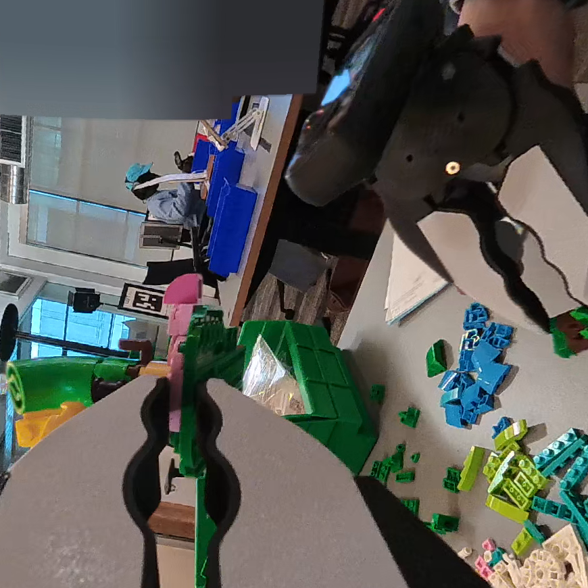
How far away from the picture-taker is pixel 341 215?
2.191m

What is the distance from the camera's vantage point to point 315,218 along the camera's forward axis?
2020 mm

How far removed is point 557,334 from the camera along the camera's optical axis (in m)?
0.333

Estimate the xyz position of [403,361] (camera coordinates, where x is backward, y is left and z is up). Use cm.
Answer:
(-56.2, -10.0, -7.1)

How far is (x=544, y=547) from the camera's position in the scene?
32.1cm

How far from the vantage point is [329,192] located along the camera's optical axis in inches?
10.42

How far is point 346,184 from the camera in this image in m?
0.260

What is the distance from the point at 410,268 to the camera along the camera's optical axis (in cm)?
58.9

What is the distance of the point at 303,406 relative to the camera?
1.958ft

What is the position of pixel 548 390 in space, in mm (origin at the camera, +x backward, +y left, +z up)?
(-371, -151, -65)

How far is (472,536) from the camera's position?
38.6cm
